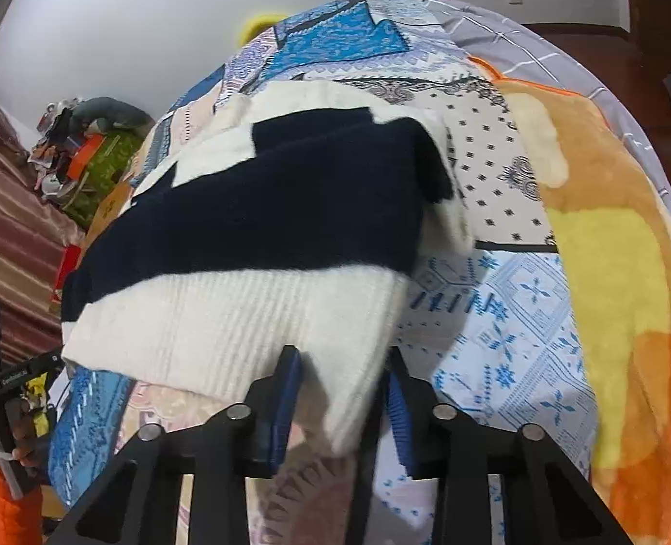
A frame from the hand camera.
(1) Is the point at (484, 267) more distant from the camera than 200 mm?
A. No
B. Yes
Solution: A
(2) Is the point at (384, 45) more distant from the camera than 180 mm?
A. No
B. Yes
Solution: B
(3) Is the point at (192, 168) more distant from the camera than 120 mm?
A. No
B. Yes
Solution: B
